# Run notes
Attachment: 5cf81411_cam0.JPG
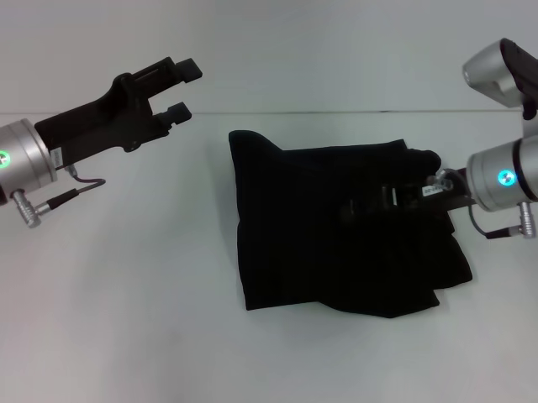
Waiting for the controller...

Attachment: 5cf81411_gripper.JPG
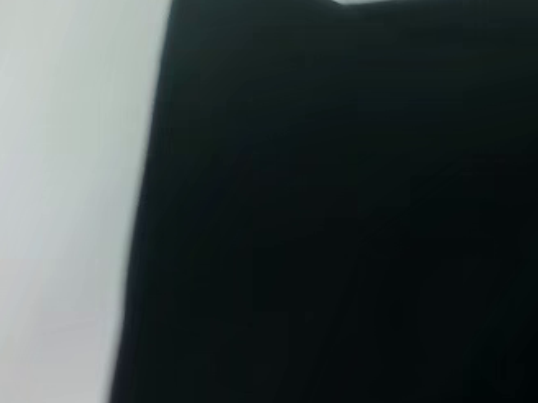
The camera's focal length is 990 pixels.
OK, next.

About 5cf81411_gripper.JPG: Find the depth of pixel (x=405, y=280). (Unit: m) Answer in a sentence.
I'd say 0.26 m.

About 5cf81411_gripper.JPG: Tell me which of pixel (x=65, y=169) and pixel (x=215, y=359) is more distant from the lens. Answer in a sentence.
Pixel (x=65, y=169), it's more distant.

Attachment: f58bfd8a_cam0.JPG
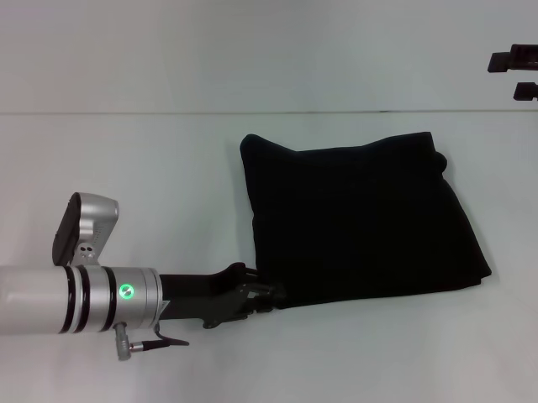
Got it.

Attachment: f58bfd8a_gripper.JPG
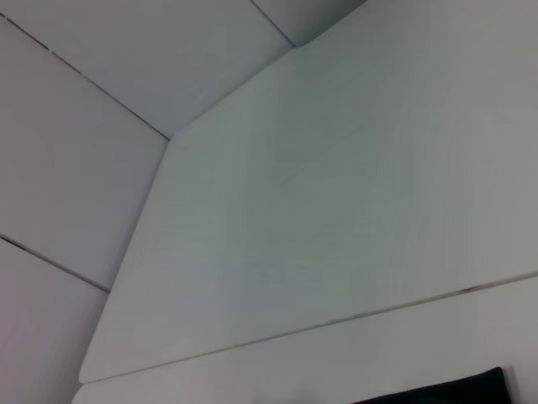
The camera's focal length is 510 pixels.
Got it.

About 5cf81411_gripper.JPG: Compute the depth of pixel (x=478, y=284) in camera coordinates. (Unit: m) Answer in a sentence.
The depth is 0.25 m.

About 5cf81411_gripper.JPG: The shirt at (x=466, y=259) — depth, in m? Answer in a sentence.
The depth is 0.26 m.

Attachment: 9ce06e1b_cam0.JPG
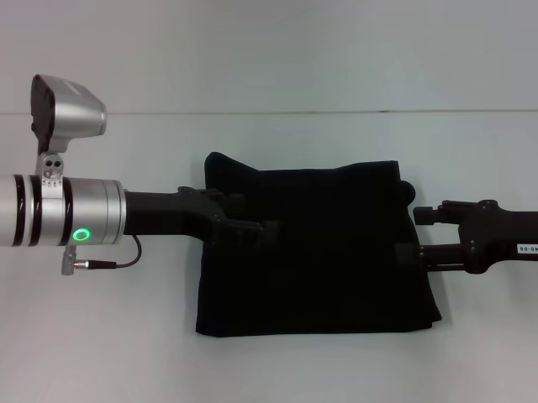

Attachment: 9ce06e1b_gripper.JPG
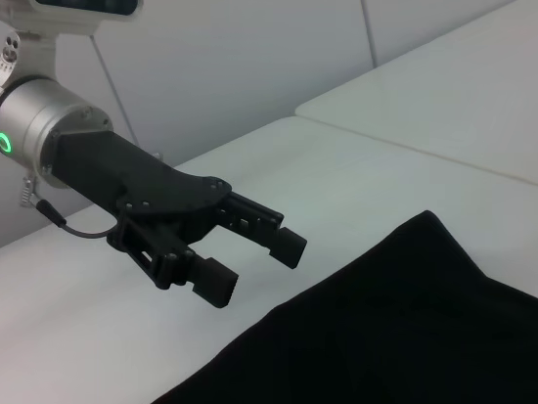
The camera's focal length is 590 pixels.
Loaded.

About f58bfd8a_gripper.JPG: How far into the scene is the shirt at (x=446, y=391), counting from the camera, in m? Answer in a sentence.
The camera is 0.38 m from the shirt at (x=446, y=391).

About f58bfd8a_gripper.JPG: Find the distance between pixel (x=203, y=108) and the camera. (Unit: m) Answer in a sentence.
It's 1.06 m away.

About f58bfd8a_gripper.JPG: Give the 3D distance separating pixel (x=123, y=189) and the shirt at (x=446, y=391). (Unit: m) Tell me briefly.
About 0.80 m apart.

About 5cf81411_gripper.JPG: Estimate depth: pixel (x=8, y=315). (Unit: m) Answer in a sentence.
The camera is 0.38 m from pixel (x=8, y=315).

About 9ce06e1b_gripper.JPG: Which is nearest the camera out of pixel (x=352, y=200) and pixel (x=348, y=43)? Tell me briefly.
Pixel (x=352, y=200).

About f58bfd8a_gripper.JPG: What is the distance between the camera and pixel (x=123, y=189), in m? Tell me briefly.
1.03 m.

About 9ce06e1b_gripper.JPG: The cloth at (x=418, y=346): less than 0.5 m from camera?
Yes

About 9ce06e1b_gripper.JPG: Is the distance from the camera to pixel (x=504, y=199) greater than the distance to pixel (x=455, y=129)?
No

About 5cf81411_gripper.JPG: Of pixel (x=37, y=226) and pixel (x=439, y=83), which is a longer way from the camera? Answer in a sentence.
I'd go with pixel (x=37, y=226).

